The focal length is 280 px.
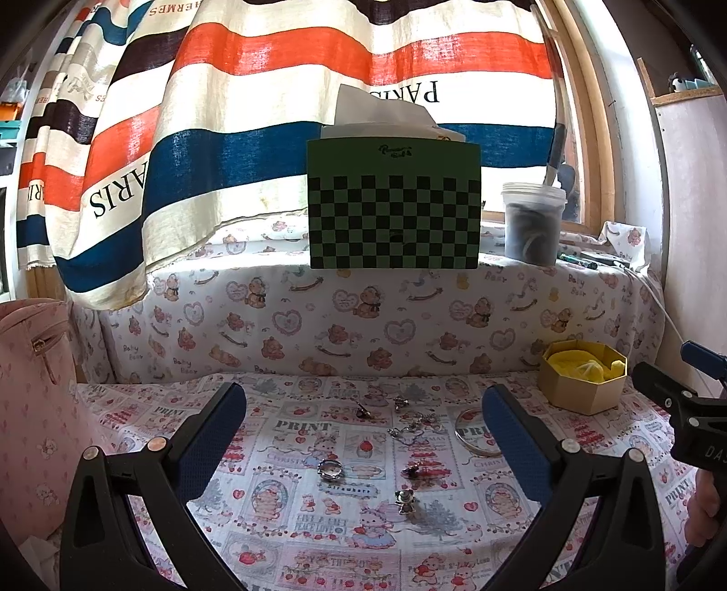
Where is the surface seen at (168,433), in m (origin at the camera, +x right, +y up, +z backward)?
(-0.200, -0.134, -0.214)

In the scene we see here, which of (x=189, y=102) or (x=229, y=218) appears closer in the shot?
(x=189, y=102)

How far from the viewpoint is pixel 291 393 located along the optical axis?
0.971ft

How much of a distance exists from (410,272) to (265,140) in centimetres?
21.8

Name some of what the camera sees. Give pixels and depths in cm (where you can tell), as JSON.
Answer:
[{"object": "ring", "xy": [330, 469]}, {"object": "bangle", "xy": [472, 436]}, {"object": "small charm", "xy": [404, 499], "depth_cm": 16.4}, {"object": "dark stud", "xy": [413, 470], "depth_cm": 19.1}, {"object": "bench", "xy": [291, 536], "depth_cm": 12.9}]

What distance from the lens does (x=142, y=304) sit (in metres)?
0.318

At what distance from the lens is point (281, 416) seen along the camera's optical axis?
0.255 meters

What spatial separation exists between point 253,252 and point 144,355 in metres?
0.250

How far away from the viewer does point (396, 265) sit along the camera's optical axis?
0.272m

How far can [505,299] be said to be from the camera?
0.300 m

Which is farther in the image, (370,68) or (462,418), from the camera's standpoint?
(370,68)

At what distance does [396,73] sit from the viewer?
311 mm

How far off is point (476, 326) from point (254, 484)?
0.927ft

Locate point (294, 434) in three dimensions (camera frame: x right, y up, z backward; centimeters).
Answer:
(-6.2, -12.0, -22.9)

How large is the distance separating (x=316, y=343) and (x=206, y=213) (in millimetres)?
188

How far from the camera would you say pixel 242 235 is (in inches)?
15.42

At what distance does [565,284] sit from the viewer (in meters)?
0.284

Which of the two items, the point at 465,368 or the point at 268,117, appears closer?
the point at 268,117
